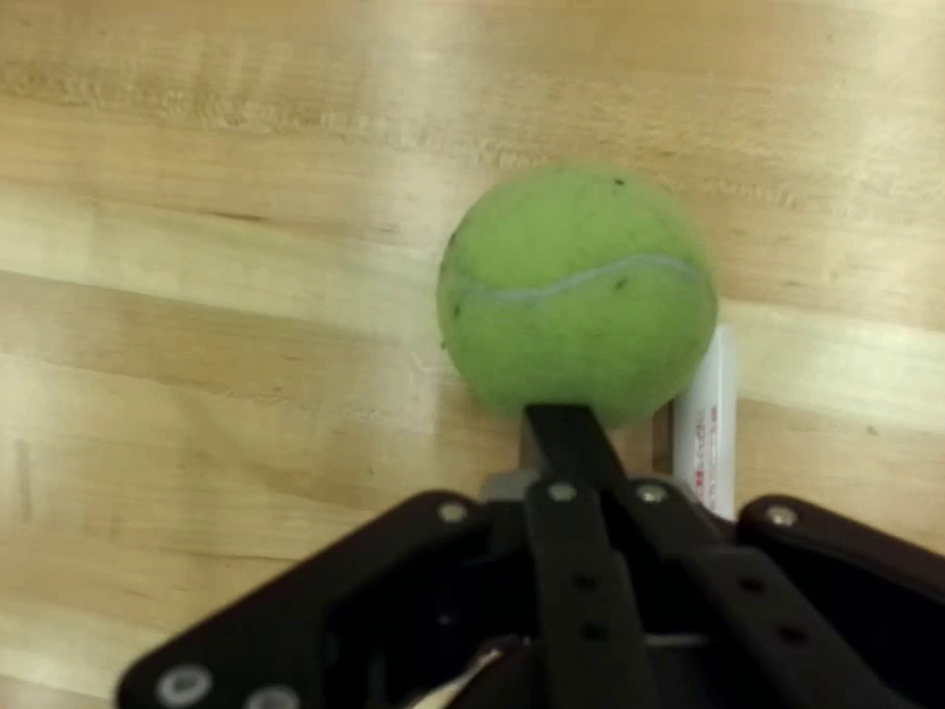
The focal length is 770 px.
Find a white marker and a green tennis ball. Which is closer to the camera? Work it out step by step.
White marker: pixel (707, 401), depth ≈ 19.7 cm
Green tennis ball: pixel (577, 307), depth ≈ 14.4 cm
Compare the depths: 14.4 < 19.7
Closer to the camera: green tennis ball
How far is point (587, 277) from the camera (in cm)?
14.4
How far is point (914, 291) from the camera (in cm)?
20.3
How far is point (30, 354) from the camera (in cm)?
24.1
